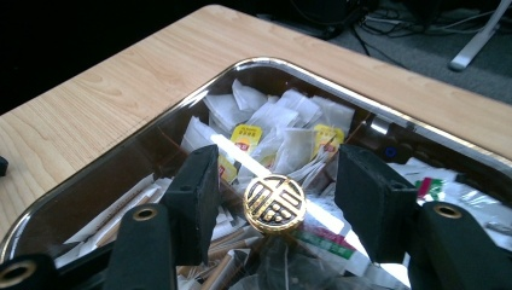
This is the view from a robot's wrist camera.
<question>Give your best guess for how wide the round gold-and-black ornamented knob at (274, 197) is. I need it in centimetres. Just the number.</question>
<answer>3.2</answer>
